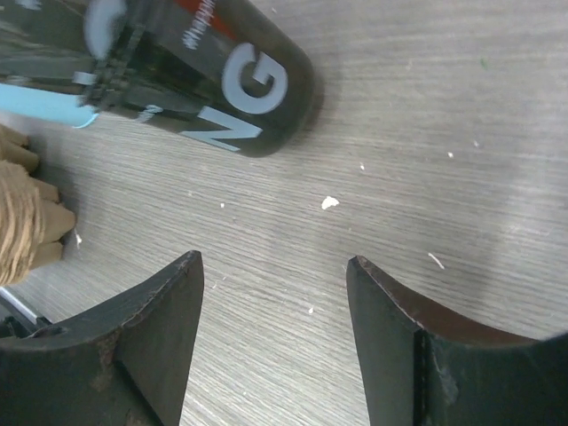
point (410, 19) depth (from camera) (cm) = 20
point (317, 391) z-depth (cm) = 22
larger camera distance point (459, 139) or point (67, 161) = point (67, 161)
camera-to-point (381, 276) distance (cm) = 12
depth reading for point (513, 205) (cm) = 17
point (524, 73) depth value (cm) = 17
